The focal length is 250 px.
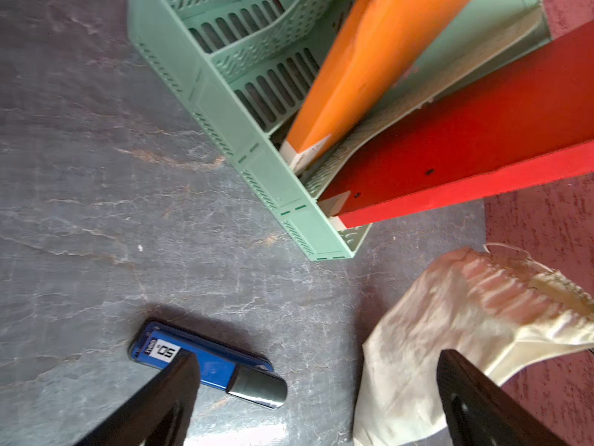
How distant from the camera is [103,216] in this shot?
0.827 feet

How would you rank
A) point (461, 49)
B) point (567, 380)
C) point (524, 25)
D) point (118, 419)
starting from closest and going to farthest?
point (118, 419)
point (524, 25)
point (461, 49)
point (567, 380)

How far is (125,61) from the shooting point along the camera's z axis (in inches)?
11.03

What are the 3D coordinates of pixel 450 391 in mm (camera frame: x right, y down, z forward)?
(54, 55, 84)

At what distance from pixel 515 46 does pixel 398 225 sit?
12.21 inches

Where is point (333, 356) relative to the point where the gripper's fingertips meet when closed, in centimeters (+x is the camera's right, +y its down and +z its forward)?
(4.7, 13.6, 27.5)

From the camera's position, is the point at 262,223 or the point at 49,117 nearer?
the point at 49,117

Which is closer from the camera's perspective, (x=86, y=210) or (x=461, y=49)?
(x=86, y=210)

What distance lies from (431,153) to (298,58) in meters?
0.288

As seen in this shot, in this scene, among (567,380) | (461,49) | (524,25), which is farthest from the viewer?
(567,380)

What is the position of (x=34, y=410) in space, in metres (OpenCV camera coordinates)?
(-0.203, 0.136, 0.214)

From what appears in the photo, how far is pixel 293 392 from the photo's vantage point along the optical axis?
0.329 metres

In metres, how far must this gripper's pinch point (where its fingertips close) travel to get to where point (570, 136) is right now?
0.171

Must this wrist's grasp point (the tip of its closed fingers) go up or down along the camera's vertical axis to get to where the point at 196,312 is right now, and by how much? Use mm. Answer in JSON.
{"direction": "down", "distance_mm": 41}

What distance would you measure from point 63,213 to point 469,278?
405 millimetres

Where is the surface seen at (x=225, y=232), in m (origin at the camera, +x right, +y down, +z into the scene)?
(-0.084, 0.011, 0.311)

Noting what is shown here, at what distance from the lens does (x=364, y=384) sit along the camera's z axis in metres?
0.353

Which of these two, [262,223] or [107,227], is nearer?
[107,227]

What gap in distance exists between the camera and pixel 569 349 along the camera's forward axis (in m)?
0.205

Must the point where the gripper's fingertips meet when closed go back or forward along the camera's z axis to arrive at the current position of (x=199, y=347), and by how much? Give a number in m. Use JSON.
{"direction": "forward", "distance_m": 0.150}

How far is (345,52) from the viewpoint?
0.554ft

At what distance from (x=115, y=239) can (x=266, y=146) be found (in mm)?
166

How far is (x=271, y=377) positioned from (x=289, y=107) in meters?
0.334

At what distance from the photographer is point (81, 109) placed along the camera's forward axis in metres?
0.255

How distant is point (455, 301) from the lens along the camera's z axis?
0.916 feet

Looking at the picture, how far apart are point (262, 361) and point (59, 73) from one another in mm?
340

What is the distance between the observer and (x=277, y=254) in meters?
0.344
